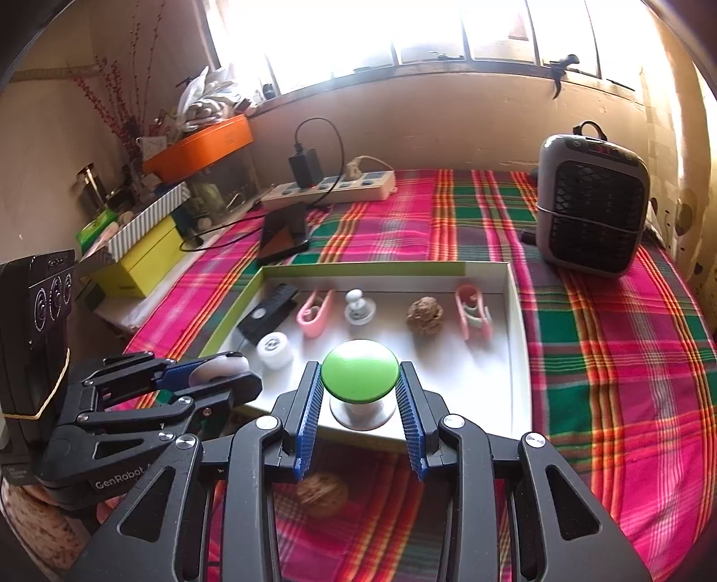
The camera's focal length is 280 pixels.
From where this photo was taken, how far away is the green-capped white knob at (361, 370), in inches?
4.5
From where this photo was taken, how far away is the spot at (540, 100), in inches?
12.5
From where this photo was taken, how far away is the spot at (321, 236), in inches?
14.5
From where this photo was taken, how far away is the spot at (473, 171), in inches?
17.3
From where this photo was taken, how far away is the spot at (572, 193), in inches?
6.7
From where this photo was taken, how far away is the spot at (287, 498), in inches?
5.6
